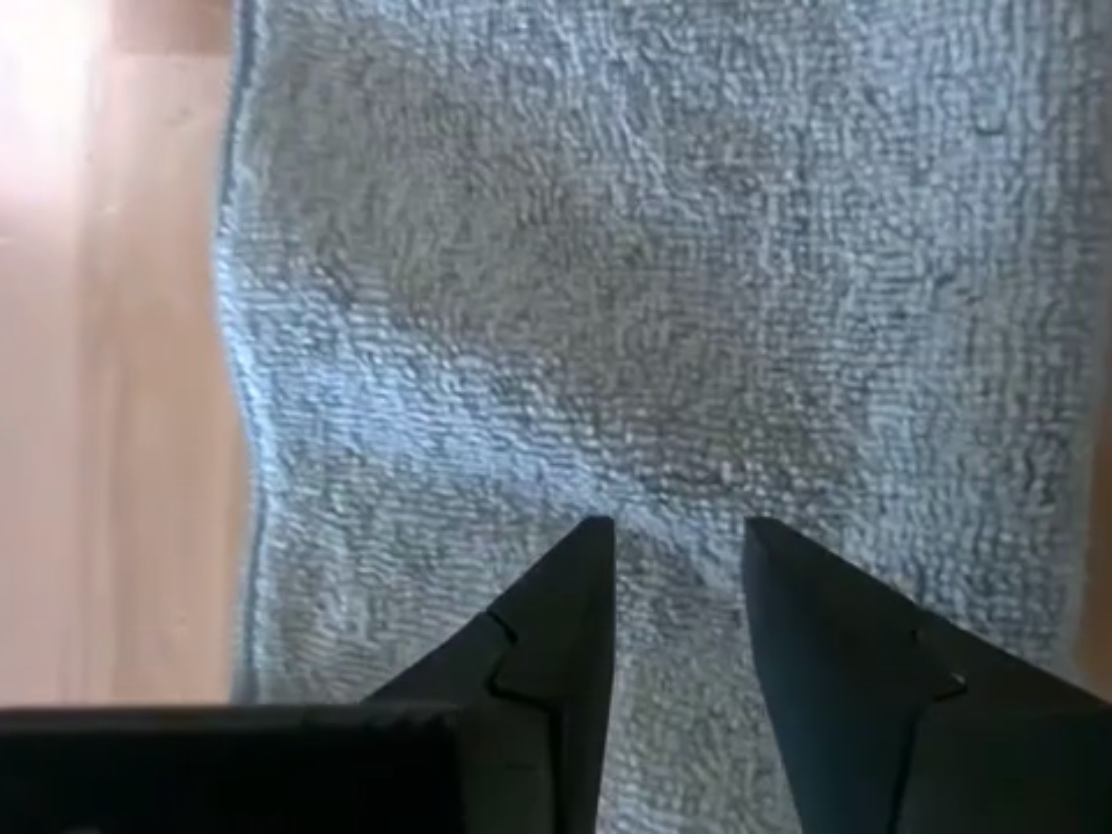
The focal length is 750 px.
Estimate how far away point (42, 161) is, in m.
0.164
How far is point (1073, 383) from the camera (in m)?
0.113
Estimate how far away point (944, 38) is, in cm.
11.5
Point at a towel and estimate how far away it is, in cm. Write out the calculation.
Position in the image: (666, 253)
Edge pixels: (244, 417), (1092, 417)
Span in pixels = 1092 - 244 = 848 px
Real span ≈ 15.4 cm
Depth = focal length * real span / span in pixels = 750 * 15.4 / 848 = 13.6 cm
